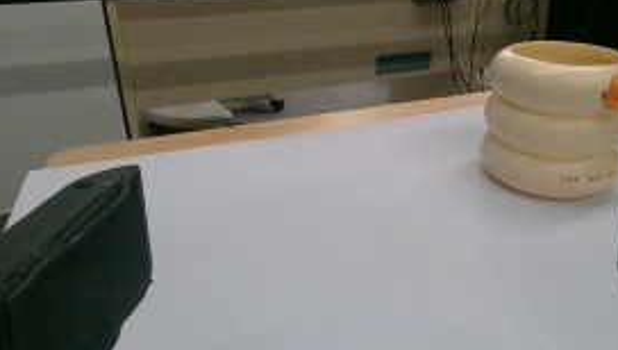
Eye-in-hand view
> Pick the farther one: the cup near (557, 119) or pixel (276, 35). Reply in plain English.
As for the cup near (557, 119) and pixel (276, 35), the farther away is pixel (276, 35).
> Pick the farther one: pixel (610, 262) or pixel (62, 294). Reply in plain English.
As for pixel (610, 262) and pixel (62, 294), the farther away is pixel (610, 262).
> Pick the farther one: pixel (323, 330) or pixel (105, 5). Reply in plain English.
As for pixel (323, 330) and pixel (105, 5), the farther away is pixel (105, 5).
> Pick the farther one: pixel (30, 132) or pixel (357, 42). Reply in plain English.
As for pixel (30, 132) and pixel (357, 42), the farther away is pixel (357, 42).
